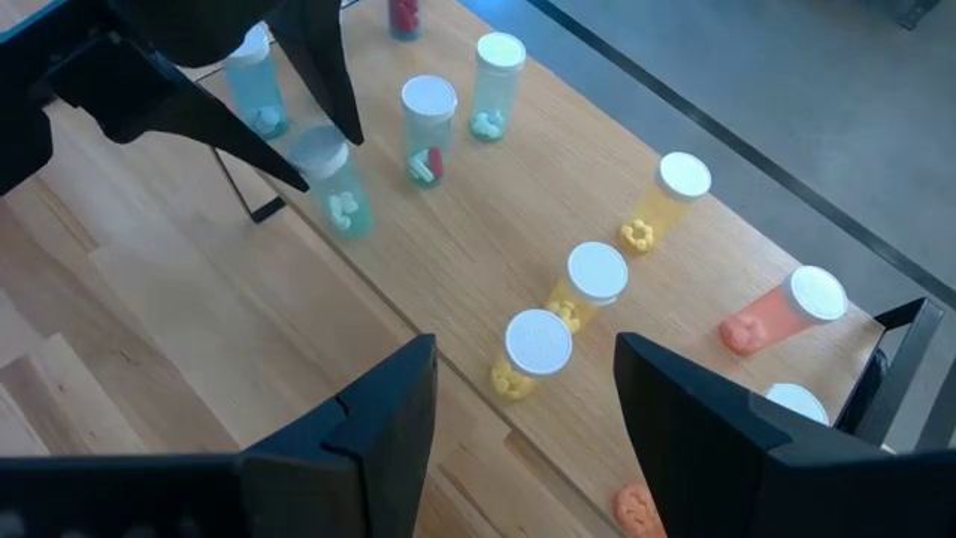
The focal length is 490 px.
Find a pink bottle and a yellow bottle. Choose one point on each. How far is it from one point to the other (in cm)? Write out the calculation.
Pink bottle: at (804, 304), depth ≈ 21.0 cm
Yellow bottle: at (532, 359), depth ≈ 18.3 cm
Difference across the image ≈ 12.3 cm
Depth difference = 21.0 - 18.3 = 2.7 cm
Straight-line distance = √(difference across the image² + depth difference²) = √(12.3² + 2.7²) = 12.6 cm
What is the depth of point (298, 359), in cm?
37.5
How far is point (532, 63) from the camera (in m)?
0.345
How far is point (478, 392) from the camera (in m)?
0.239
